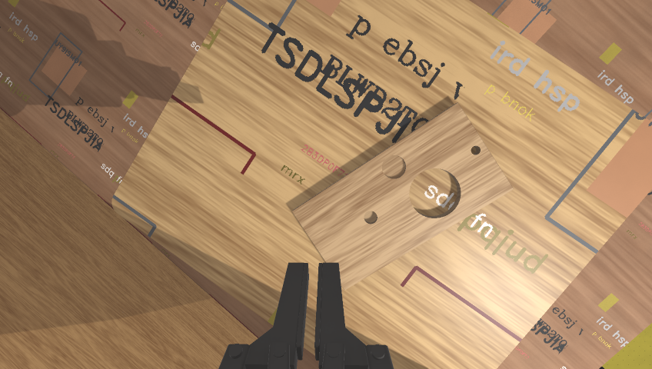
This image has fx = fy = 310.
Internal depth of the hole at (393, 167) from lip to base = 0.3 cm
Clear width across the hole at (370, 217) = 1.2 cm
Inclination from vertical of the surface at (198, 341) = 0 degrees
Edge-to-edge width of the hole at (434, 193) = 4.4 cm
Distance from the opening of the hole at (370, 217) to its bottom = 0.6 cm
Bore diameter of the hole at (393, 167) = 2.1 cm
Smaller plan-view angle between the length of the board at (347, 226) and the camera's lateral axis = 34 degrees
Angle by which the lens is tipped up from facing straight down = 8 degrees
